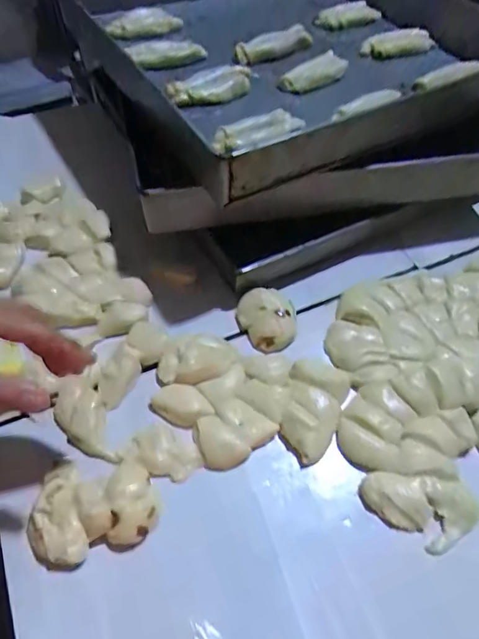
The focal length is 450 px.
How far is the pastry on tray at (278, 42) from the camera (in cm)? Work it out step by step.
Endpoints: (235, 57), (311, 35)
Real size ≈ 10.3 cm
Size in pixels = sqrt((311 - 235)^2 + (57 - 35)^2) = 79 px
Depth = focal length * real size / size in pixels = 450 * 10.3 / 79 = 58.7 cm
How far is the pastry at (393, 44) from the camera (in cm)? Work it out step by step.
Endpoints: (359, 52), (433, 41)
Real size ≈ 10.4 cm
Size in pixels = sqrt((433 - 359)^2 + (52 - 41)^2) = 75 px
Depth = focal length * real size / size in pixels = 450 * 10.4 / 75 = 62.4 cm
